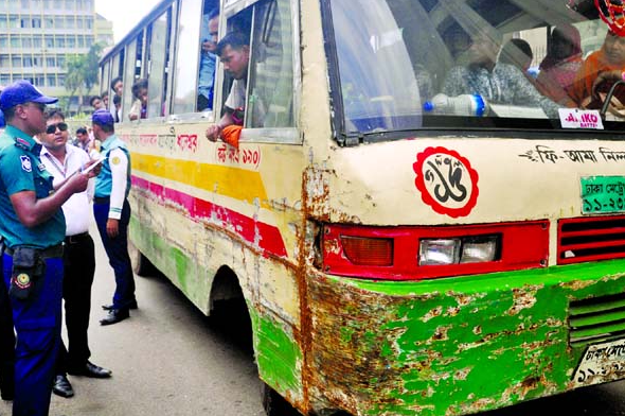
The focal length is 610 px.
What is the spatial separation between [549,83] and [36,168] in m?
2.66

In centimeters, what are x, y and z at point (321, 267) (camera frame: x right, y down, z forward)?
(4, 25, 261)

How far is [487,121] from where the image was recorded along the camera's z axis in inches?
109

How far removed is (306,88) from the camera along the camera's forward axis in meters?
2.68

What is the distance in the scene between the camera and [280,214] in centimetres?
296

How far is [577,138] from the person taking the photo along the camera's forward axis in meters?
2.92

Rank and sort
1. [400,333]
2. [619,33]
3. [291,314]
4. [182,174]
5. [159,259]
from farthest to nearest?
[159,259]
[182,174]
[619,33]
[291,314]
[400,333]

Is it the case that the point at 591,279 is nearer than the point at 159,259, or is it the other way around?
the point at 591,279

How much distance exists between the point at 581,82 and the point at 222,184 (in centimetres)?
210

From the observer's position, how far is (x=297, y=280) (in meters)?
2.80

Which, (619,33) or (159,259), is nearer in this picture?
(619,33)

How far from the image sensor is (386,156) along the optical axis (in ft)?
8.12

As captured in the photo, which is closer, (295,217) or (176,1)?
(295,217)

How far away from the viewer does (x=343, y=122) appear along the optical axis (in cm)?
258

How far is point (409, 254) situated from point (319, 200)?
1.43 feet

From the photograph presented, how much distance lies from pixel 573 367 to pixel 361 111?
145 cm

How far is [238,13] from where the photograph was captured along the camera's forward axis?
3.67 metres

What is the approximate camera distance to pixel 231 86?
153 inches

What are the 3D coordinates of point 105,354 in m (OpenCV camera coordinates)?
(-1.62, 1.14, 4.76)

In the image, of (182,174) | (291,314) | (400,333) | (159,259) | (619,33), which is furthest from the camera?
(159,259)

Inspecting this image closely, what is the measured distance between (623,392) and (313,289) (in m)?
2.46

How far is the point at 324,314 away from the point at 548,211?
105cm

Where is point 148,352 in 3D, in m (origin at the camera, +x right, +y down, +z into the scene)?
(-1.28, 1.13, 4.78)
